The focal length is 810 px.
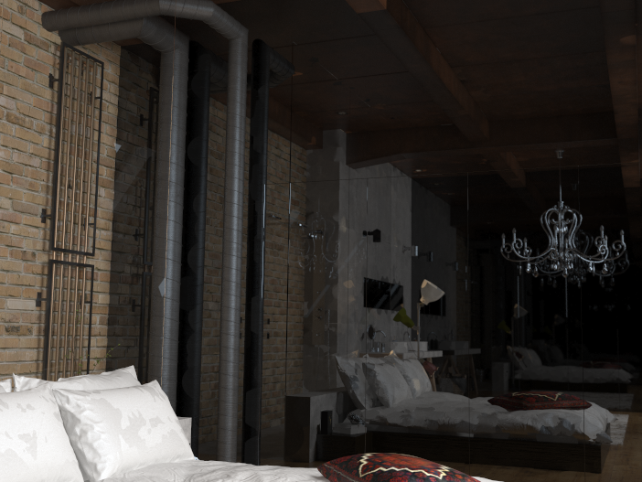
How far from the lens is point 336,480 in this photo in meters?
3.11

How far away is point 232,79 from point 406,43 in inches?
46.9

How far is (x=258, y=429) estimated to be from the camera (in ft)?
17.8

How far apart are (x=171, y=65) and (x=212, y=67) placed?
1.00 meters

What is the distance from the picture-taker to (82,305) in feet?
13.3

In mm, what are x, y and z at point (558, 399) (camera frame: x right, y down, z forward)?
(1384, 923, 4744)

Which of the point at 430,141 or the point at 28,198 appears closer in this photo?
the point at 28,198

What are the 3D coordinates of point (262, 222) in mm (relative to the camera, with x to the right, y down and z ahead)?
(-407, -126, 5582)

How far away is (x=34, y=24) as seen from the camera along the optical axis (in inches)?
149

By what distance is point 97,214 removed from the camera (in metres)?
4.19

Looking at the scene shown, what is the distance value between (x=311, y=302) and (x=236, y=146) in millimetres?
1159

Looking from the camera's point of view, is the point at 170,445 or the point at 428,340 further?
the point at 428,340

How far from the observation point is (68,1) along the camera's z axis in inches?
158

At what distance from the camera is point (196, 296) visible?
18.7ft

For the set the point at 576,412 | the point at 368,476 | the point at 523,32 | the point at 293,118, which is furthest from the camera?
the point at 293,118

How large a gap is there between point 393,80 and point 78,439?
3.16m

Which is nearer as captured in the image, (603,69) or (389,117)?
(603,69)

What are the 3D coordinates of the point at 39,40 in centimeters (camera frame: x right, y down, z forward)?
(-133, -95, 382)

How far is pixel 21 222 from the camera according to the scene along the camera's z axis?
367 cm

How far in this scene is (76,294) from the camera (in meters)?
4.02

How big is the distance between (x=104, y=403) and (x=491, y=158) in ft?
9.34

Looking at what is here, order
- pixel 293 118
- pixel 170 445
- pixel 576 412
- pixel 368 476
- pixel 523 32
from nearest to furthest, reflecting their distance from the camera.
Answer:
pixel 368 476 → pixel 170 445 → pixel 576 412 → pixel 523 32 → pixel 293 118

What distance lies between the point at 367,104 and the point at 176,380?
2.27 metres
